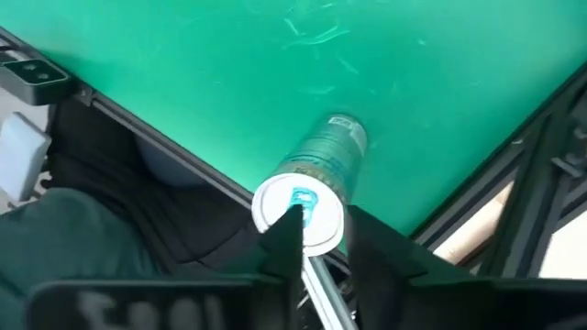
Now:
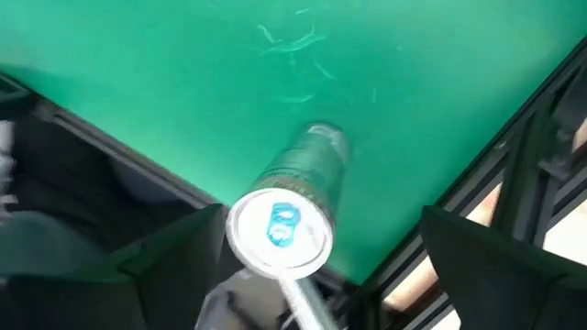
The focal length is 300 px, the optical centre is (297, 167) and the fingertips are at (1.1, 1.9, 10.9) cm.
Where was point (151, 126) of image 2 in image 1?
[182, 112]
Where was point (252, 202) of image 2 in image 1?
[274, 184]
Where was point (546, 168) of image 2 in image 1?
[560, 164]
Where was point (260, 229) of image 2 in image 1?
[280, 209]
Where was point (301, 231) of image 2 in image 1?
[318, 213]
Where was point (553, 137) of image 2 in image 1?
[570, 134]
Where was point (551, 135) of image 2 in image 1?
[568, 132]
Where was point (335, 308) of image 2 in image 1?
[346, 292]
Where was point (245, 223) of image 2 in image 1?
[269, 204]
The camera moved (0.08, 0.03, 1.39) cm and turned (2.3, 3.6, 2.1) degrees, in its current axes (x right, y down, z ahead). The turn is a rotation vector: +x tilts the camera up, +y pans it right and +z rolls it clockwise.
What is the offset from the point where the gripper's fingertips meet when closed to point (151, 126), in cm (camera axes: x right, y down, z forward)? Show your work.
Match in image 1: (182, 112)
Lens distortion: small
Corrected for the turn = (182, 112) rotated by (-2.3, -3.6, -2.1) degrees = (159, 128)
Disparity in x = 159 − 151 = 8 px, too small to triangulate
Depth ≈ 30.1 cm
Right of the camera = (x − centre x) × depth ÷ focal length = (151 − 297) × 30.1 ÷ 300 = -14.6 cm
Down from the camera = (y − centre y) × depth ÷ focal length = (126 − 167) × 30.1 ÷ 300 = -4.1 cm
Offset = (right, down, depth) − fingertips = (-14.6, -4.1, 30.1) − (1.1, 1.9, 10.9) = (-15.7, -6.0, 19.2) cm
Between the fingers? no
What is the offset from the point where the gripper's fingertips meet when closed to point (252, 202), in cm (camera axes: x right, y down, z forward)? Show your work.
Match in image 1: (274, 184)
Lens distortion: small
Corrected for the turn = (274, 184) rotated by (-2.3, -3.6, -2.1) degrees = (256, 197)
Disparity in y = 197 − 202 = -5 px, too small to triangulate
Depth ≈ 15.7 cm
Right of the camera = (x − centre x) × depth ÷ focal length = (252 − 297) × 15.7 ÷ 300 = -2.4 cm
Down from the camera = (y − centre y) × depth ÷ focal length = (202 − 167) × 15.7 ÷ 300 = 1.8 cm
Offset = (right, down, depth) − fingertips = (-2.4, 1.8, 15.7) − (1.1, 1.9, 10.9) = (-3.5, -0.1, 4.8) cm
Between the fingers? no
